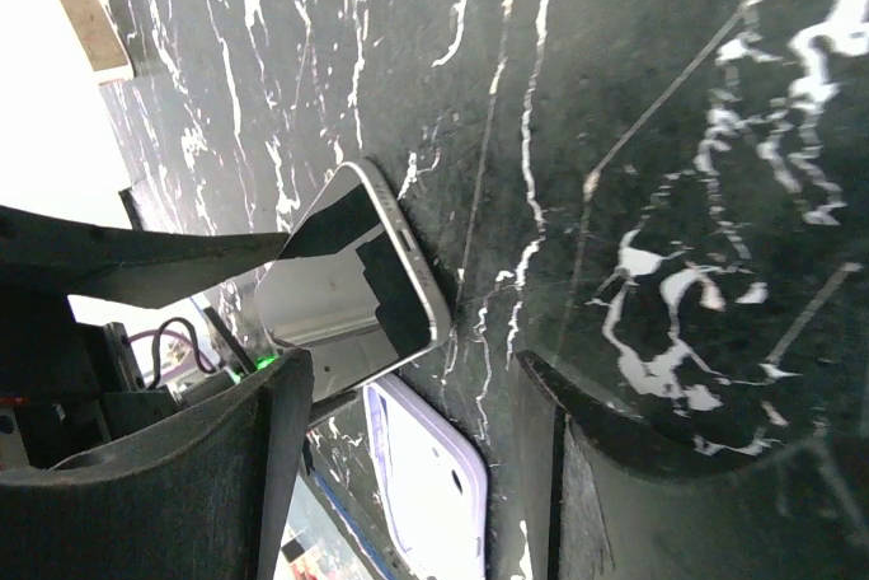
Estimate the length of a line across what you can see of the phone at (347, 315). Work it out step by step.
Physical size ≈ 7.5 cm
Endpoints: (301, 221), (378, 376)
Size in the image = sqrt((378 - 301)^2 + (376 - 221)^2) = 173 px
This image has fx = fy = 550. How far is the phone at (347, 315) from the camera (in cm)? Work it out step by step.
Depth = focal length * physical size / size in the image = 550 * 7.5 / 173 = 23.8 cm
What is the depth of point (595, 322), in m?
0.137
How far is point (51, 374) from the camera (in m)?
0.181
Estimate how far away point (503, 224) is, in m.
0.149
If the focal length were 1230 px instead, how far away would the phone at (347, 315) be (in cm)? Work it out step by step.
Depth = focal length * physical size / size in the image = 1230 * 7.5 / 173 = 53.3 cm
